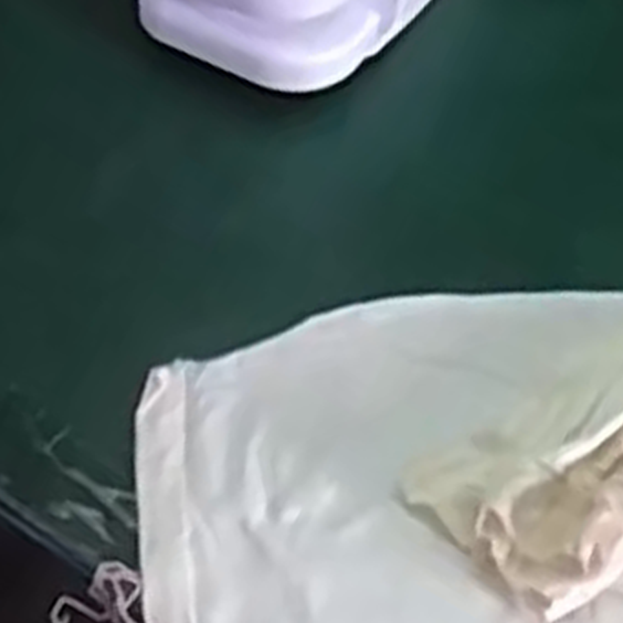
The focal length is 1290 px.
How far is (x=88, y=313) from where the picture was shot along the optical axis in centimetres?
57.8

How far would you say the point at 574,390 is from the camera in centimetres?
57.1

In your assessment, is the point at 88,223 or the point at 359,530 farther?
the point at 88,223

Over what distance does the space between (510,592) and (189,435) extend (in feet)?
0.487

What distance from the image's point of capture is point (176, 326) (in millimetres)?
579

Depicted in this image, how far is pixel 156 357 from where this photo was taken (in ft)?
1.864

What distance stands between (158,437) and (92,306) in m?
0.074

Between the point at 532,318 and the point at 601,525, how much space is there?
13.4 centimetres

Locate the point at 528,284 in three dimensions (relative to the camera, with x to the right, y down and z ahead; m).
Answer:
(0.106, -0.013, 0.622)

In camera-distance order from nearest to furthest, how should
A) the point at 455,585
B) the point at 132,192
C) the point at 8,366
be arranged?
1. the point at 455,585
2. the point at 8,366
3. the point at 132,192

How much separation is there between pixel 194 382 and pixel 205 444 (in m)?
0.032

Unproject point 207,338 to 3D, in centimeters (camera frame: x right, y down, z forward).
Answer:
(-4.6, 1.2, 57.9)

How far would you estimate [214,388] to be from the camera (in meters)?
0.565

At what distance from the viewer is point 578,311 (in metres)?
0.604

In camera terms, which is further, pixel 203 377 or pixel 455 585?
pixel 203 377

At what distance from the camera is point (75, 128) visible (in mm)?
645

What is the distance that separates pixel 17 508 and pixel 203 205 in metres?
0.175

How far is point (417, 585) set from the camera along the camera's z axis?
0.510m

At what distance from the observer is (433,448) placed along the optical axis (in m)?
0.548

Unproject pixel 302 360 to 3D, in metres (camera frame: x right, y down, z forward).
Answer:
(-0.004, 0.022, 0.579)

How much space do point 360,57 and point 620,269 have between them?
179 millimetres

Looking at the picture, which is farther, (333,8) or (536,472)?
(333,8)

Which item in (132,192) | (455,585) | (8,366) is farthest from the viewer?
(132,192)
